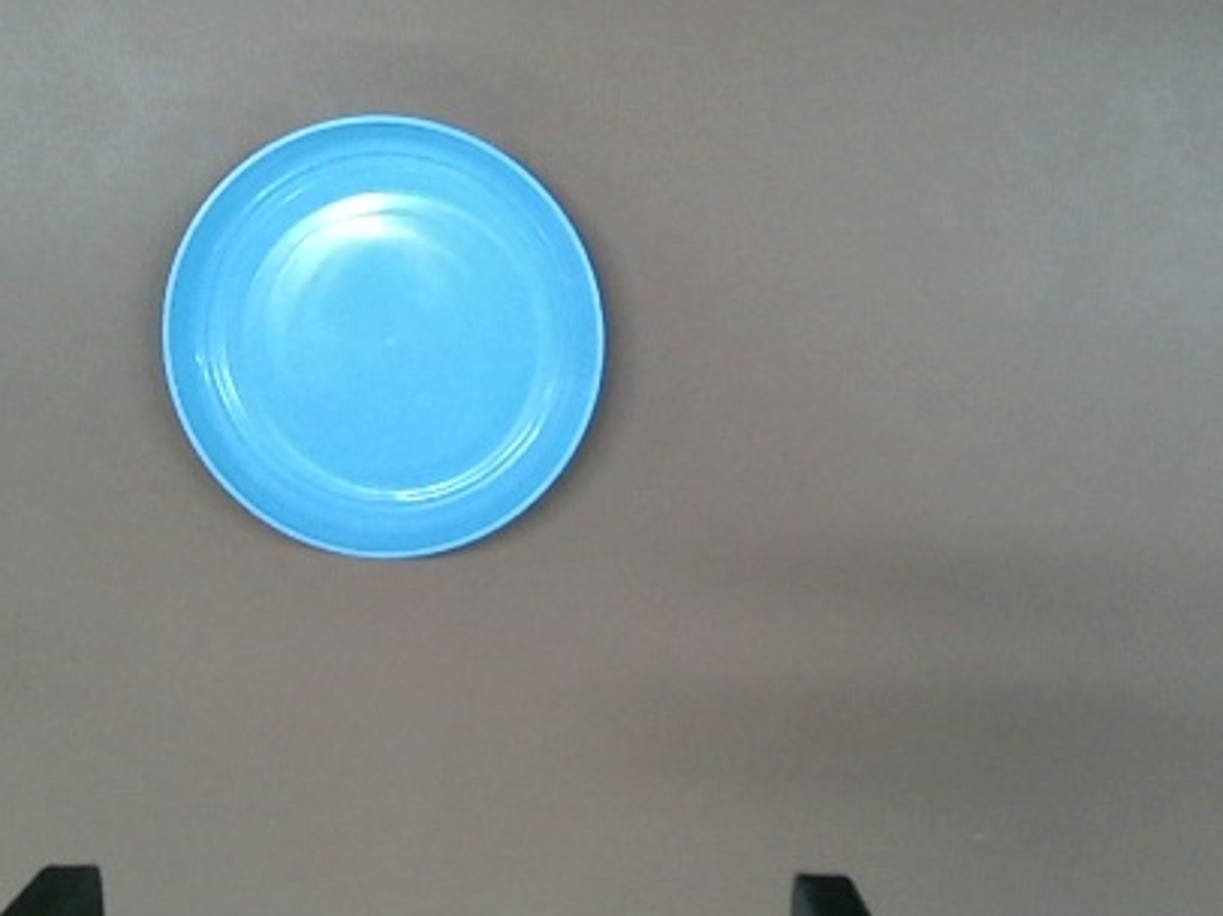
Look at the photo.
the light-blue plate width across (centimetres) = 20.0
